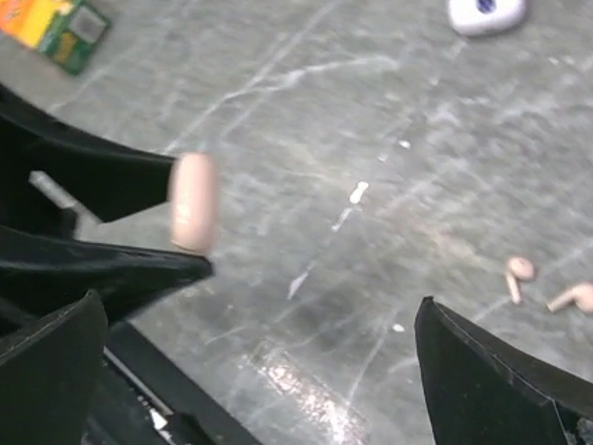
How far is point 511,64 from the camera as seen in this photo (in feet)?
1.409

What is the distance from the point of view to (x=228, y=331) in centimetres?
45.8

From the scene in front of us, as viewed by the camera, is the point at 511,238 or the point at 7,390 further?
the point at 511,238

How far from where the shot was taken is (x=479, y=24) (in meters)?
0.428

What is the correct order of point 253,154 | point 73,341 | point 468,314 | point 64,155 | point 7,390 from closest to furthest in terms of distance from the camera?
point 7,390, point 73,341, point 64,155, point 468,314, point 253,154

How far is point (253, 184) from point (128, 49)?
220 mm

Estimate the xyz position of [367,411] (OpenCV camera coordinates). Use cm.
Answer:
(5.1, 13.7, 40.2)

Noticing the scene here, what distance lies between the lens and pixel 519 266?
1.249 ft

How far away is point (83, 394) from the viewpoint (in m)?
0.130

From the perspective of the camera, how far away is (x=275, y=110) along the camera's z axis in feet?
1.622

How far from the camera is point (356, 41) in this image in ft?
1.583

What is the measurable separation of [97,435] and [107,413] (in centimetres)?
2.1

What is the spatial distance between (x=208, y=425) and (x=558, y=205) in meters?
0.315

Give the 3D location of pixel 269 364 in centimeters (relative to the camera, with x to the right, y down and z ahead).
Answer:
(-2.2, 11.2, 43.7)

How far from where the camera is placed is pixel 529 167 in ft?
1.332

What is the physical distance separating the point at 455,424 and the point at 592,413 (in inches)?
1.69

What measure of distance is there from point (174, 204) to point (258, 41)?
301mm

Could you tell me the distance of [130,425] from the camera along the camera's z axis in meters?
0.466

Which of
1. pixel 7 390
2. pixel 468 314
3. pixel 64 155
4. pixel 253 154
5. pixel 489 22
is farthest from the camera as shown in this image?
pixel 253 154

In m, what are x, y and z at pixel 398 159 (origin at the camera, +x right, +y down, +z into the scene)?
(0.080, -0.049, 0.443)

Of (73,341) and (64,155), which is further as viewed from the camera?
(64,155)

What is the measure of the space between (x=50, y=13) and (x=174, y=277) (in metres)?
0.426

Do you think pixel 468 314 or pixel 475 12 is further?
pixel 475 12
